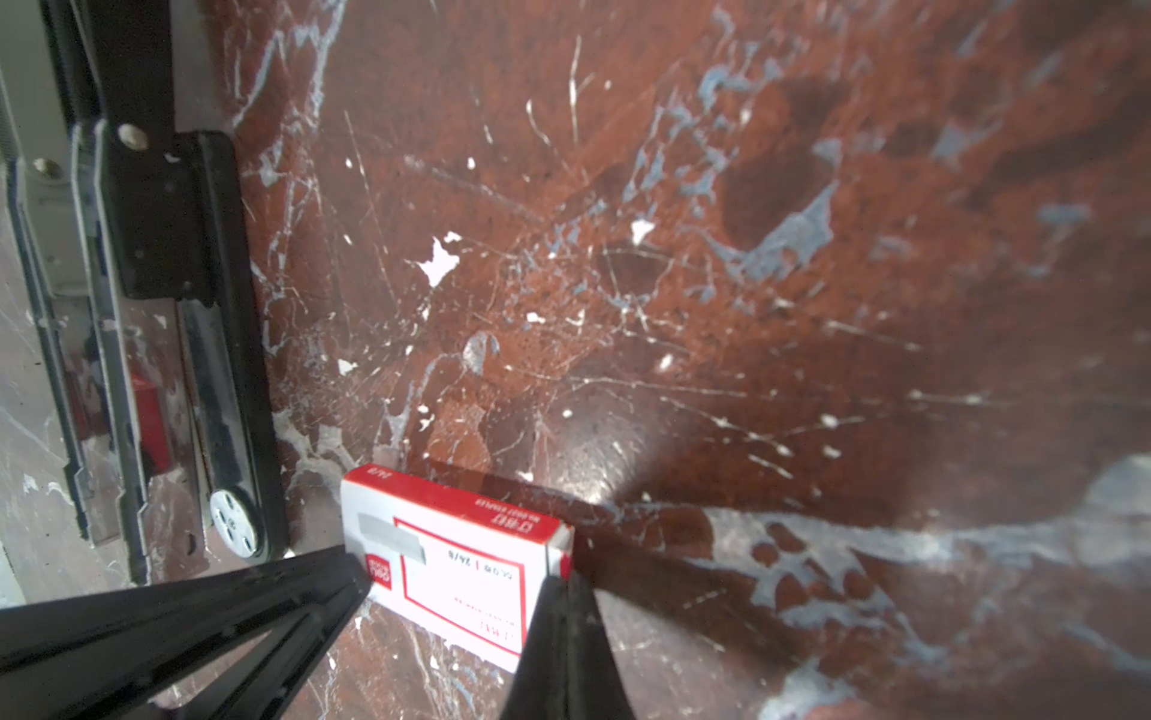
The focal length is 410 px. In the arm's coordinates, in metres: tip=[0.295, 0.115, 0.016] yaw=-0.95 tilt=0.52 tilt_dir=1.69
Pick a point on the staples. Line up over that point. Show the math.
Staples: pixel (460, 561)
Where the gripper would land: (573, 566)
Error right in the image ≈ -0.027 m
Error up in the image ≈ 0.001 m
Image right, in the arm's axes = (cos(yaw), sin(yaw)) = (cos(-0.95), sin(-0.95)) = (0.582, -0.813)
Image up, in the arm's axes = (-sin(yaw), cos(yaw)) = (0.813, 0.582)
Move = error right × image right + error up × image up = -0.027 × (0.582, -0.813) + 0.001 × (0.813, 0.582) = (-0.015, 0.023) m
New position = tip + move = (0.295, 0.115) + (-0.015, 0.023) = (0.280, 0.138) m
Length of the move = √((-0.015)² + 0.023²) = 0.027 m
Already lined up (within 0.02 m)? 0.027 ≥ 0.02, so no
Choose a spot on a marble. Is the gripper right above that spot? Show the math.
Marble: pixel (873, 312)
Where the gripper would land: (573, 566)
Error right in the image ≈ 0.053 m
Error up in the image ≈ 0.063 m
Image right, in the arm's axes = (cos(yaw), sin(yaw)) = (cos(-0.95), sin(-0.95)) = (0.582, -0.813)
Image up, in the arm's axes = (-sin(yaw), cos(yaw)) = (0.813, 0.582)
Move = error right × image right + error up × image up = 0.053 × (0.582, -0.813) + 0.063 × (0.813, 0.582) = (0.082, -0.006) m
New position = tip + move = (0.295, 0.115) + (0.082, -0.006) = (0.377, 0.109) m
Length of the move = √(0.082² + (-0.006)²) = 0.082 m
Lined up (within 0.02 m)? 0.082 ≥ 0.02, so no
